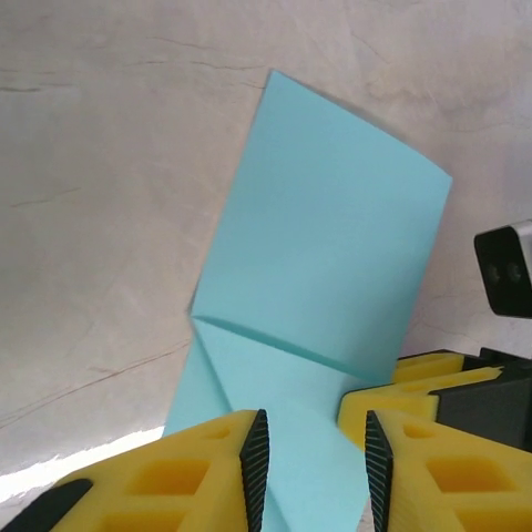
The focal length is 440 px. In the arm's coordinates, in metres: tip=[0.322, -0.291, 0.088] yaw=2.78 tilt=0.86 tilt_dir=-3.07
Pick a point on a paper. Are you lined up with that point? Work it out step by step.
Paper: at (319, 244)
Where the gripper would land if lowered straight down: (160, 358)
Error right in the image ≈ 0.070 m
Error up in the image ≈ 0.033 m
Image right, in the arm's axes = (cos(yaw), sin(yaw)) = (cos(2.78), sin(2.78)) = (-0.935, 0.354)
Image up, in the arm's axes = (-sin(yaw), cos(yaw)) = (-0.354, -0.935)
Move = error right * image right + error up * image up = 0.070 * (-0.935, 0.354) + 0.033 * (-0.354, -0.935) = (-0.077, -0.006) m
Goal = tip + move = (0.322, -0.291) + (-0.077, -0.006) = (0.245, -0.297) m
Length of the move = sqrt((-0.077)^2 + (-0.006)^2) = 0.077 m
Lined up (within 0.02 m)? 0.077 >= 0.02, so no
